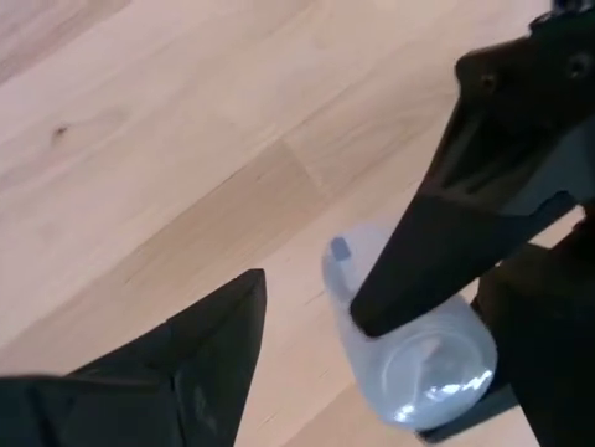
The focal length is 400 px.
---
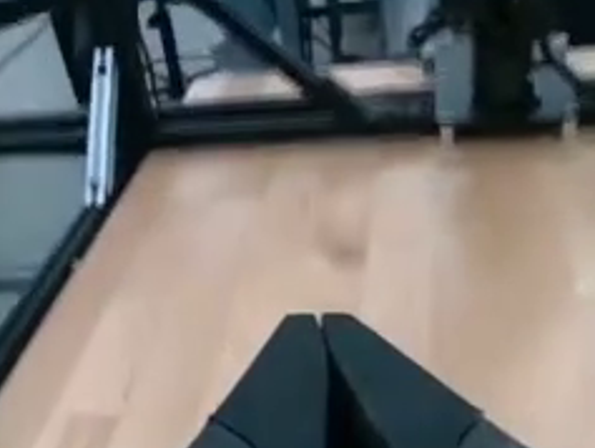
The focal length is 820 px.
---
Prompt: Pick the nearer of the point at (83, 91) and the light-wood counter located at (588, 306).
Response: light-wood counter located at (588, 306)

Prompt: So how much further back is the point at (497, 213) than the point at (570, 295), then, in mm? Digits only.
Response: 94

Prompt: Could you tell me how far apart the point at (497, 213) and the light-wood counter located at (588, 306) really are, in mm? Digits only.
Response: 127

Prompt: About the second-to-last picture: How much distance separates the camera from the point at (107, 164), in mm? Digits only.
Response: 210

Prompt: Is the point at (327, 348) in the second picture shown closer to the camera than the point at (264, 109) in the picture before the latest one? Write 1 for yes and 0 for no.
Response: 1

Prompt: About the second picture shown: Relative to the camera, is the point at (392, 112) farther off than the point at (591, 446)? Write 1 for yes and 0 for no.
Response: 1

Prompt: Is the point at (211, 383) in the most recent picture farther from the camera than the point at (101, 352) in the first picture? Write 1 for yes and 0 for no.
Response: 1

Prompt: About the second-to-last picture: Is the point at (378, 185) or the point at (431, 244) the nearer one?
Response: point at (431, 244)

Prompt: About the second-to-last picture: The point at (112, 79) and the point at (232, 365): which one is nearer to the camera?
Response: point at (232, 365)

